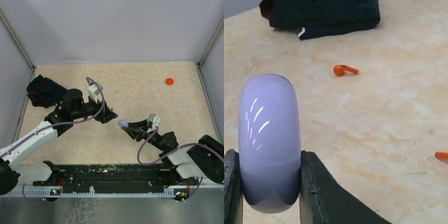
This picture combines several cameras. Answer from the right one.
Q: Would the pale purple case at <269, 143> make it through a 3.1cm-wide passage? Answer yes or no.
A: yes
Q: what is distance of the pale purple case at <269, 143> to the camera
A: 11.8cm
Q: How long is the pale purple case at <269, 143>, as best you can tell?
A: 4.6cm
